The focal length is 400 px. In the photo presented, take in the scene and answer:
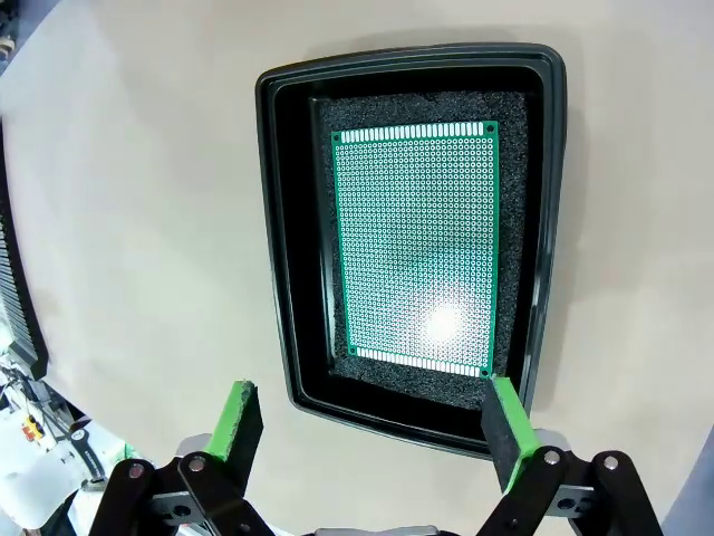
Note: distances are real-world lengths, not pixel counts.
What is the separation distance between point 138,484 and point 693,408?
9.66 inches

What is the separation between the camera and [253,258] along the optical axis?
0.250 metres

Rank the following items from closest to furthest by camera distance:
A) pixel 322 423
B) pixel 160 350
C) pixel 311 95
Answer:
pixel 311 95
pixel 322 423
pixel 160 350

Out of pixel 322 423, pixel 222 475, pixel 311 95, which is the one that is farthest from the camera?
pixel 322 423

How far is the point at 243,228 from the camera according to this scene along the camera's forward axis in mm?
246

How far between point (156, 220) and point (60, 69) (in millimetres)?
249

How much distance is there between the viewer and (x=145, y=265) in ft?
1.022

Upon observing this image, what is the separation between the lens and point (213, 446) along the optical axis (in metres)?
0.102

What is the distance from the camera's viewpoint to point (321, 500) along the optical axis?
0.996 feet

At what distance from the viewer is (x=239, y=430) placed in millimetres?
111

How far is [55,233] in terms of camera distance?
399mm

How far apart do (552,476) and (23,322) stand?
789 mm

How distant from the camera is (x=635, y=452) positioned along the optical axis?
173 mm

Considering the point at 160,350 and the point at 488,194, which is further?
the point at 160,350

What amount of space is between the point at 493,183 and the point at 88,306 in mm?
455

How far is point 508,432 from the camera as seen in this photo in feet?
0.333

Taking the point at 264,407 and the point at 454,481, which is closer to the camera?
the point at 454,481

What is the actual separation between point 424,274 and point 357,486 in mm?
186

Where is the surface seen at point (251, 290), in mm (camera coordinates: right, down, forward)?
(-71, 9, 260)

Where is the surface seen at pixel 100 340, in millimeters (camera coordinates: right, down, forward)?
(-312, 75, 411)

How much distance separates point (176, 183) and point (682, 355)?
1.083 ft

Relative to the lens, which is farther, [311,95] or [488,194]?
[311,95]

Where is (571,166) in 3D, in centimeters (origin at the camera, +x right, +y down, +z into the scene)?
(9.3, -4.8, 15.3)
